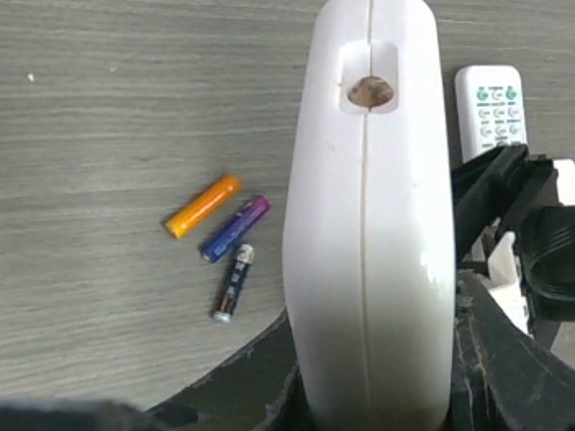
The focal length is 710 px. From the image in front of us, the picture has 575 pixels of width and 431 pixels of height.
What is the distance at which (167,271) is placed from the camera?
1.230 feet

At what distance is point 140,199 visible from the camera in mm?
369

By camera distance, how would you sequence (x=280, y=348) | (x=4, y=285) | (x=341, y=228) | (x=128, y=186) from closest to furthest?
(x=341, y=228)
(x=280, y=348)
(x=4, y=285)
(x=128, y=186)

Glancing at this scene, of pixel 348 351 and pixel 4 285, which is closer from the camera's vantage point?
pixel 348 351

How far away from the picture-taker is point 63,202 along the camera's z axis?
1.163 ft

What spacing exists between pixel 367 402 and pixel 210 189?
312 millimetres

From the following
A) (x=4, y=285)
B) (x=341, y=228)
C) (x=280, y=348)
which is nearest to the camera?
(x=341, y=228)

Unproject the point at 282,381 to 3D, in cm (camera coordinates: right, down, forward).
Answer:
(0.0, 2.0, 8.6)

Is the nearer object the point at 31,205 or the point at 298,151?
the point at 298,151

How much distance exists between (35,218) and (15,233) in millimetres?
10

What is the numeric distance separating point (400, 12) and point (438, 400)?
0.045m

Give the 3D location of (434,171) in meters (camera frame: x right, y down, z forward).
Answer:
(0.014, -0.004, 0.067)

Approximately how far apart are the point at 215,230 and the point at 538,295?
17.0 centimetres

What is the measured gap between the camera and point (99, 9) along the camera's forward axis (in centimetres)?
36.0

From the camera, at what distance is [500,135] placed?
44.1 centimetres

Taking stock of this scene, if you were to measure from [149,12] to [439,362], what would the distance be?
1.093 feet

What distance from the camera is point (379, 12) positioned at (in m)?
0.084

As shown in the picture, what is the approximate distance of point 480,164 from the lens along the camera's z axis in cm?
38.2

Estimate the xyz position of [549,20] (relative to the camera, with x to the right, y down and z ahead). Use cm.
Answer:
(19.2, -14.4, 49.2)

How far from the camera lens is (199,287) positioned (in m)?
0.382

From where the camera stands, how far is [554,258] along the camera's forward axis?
0.304 m

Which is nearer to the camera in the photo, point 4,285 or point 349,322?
point 349,322
